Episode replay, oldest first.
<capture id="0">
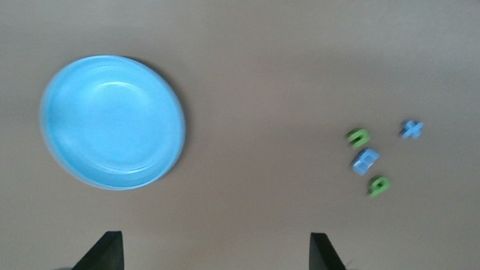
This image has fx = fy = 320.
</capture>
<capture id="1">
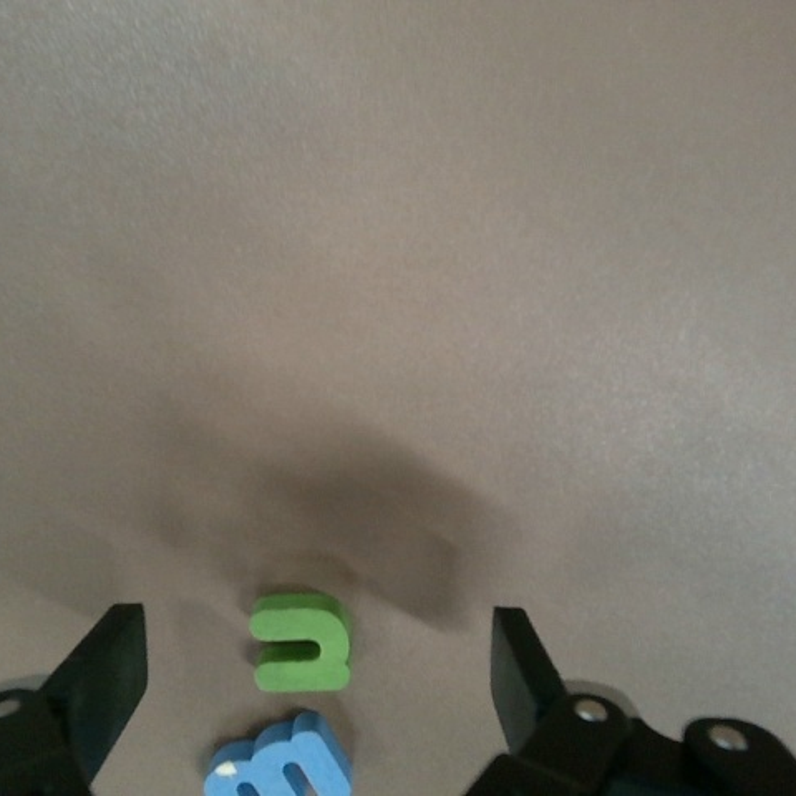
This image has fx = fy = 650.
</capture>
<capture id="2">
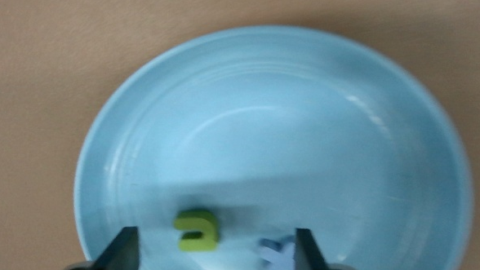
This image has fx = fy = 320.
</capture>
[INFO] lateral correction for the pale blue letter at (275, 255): right
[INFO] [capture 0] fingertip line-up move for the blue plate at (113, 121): 0.172 metres left and 0.048 metres up
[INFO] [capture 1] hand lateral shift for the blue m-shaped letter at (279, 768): 0.010 metres left
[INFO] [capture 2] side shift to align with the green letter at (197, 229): 0.011 metres left
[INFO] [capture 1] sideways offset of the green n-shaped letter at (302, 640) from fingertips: 0.004 metres left
